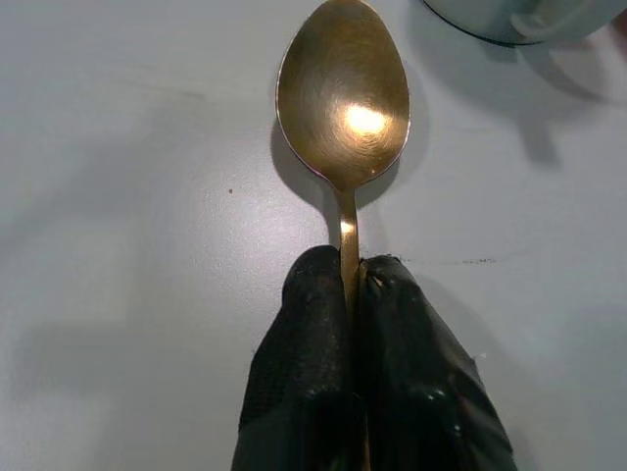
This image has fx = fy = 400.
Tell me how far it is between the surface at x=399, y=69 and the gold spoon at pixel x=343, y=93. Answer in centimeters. roughly 1.9 cm
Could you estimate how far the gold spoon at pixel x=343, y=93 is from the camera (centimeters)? roughly 11.3 cm
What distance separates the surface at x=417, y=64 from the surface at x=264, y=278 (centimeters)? roughly 10.0 cm
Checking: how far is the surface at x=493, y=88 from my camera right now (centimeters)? roughly 15.1 cm
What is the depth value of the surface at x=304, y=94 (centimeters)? roughly 11.3 cm
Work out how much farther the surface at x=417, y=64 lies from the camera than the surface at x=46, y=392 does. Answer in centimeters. roughly 4.9 cm
